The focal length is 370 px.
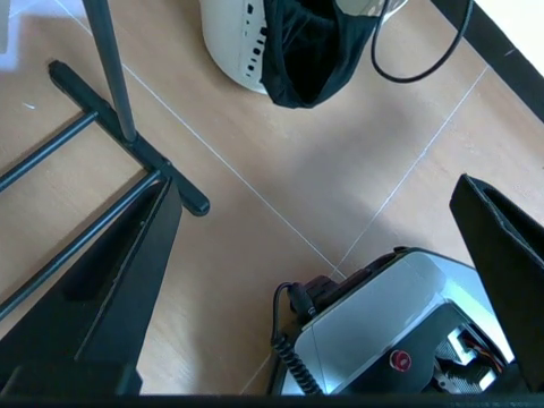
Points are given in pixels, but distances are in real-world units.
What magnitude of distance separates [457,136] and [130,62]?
83.3 centimetres

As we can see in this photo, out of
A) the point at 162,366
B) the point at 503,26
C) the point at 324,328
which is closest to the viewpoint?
the point at 324,328

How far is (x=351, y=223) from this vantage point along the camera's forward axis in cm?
85.0

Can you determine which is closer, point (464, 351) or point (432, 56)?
point (464, 351)

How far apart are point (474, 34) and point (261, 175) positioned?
2.611 ft

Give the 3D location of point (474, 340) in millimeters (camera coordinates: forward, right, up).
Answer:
(624, 349, -236)

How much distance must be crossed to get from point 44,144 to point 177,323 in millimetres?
426

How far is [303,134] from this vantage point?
2.863 ft

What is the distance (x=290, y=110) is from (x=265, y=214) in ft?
0.856

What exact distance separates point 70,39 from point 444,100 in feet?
3.034

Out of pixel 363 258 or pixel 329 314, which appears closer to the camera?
pixel 329 314

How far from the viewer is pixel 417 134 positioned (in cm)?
95.8

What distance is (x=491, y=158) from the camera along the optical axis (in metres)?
1.000

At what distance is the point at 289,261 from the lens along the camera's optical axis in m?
0.794

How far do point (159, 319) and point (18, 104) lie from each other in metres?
0.495

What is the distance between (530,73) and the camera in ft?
3.439

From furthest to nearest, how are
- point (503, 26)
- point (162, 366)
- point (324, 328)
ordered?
point (503, 26)
point (162, 366)
point (324, 328)

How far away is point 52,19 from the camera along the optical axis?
79.1 cm

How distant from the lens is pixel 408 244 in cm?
87.4

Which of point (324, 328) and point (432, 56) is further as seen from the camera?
point (432, 56)

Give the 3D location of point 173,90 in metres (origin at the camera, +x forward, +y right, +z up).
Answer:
(0.818, -0.213, 0.248)

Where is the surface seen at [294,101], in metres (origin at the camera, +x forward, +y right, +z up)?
(0.620, 0.036, 0.172)

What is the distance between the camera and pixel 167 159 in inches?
30.40
